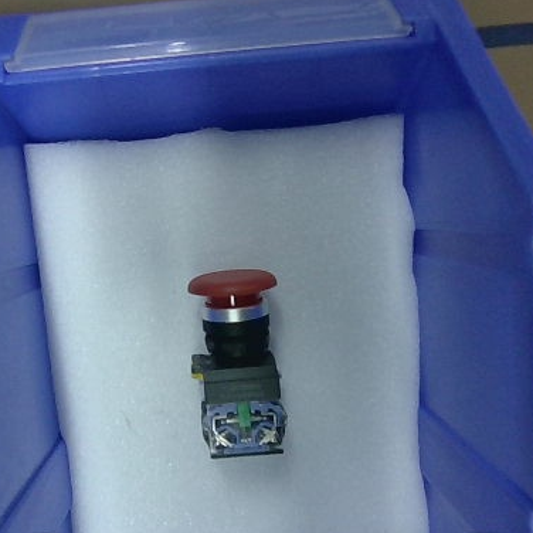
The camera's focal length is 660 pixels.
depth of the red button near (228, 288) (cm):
26.7
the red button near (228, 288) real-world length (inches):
1.3
